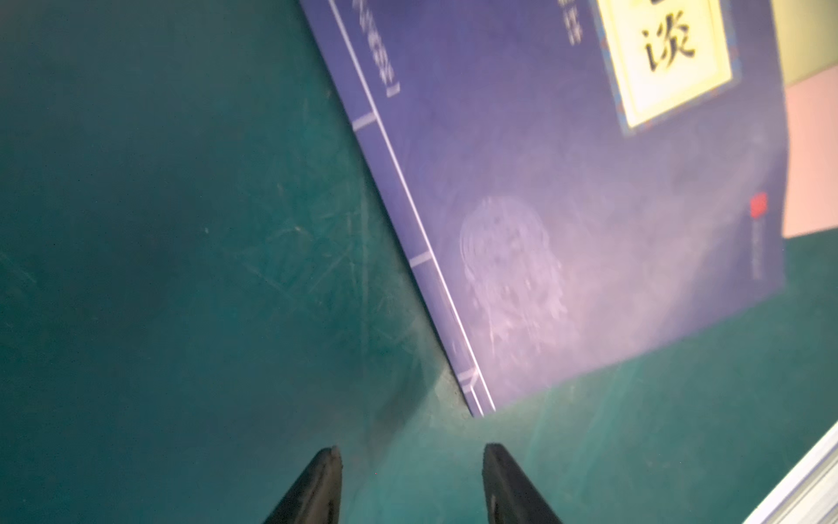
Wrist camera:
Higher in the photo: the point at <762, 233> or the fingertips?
The point at <762, 233>.
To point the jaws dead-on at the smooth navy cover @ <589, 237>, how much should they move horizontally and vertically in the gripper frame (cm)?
6.6 centimetres to the right, 4.7 centimetres up.
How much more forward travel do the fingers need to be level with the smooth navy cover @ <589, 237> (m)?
0.042 metres.
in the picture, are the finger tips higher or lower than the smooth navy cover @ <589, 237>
Lower.
